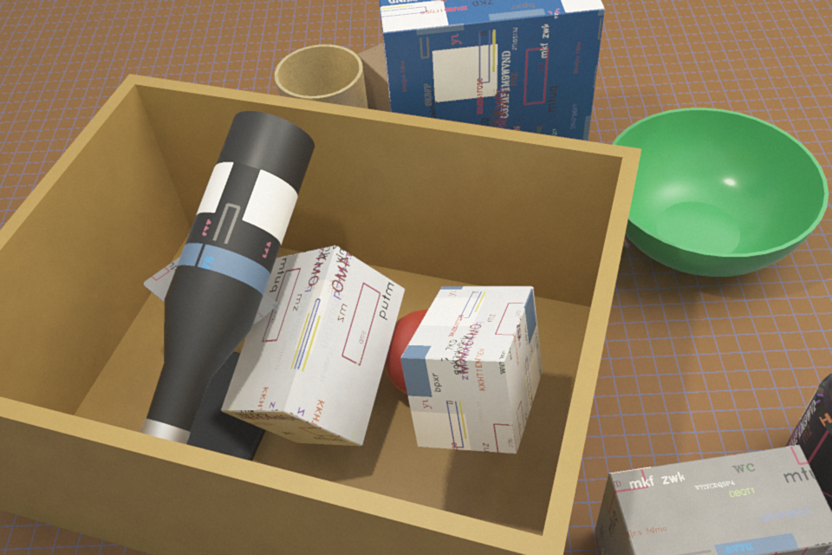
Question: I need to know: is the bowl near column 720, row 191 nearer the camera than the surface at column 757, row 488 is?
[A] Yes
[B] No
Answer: B

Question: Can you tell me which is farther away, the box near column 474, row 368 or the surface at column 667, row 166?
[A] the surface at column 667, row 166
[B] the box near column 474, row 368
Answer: A

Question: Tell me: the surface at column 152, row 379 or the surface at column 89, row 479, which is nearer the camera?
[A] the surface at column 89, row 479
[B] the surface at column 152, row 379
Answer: A

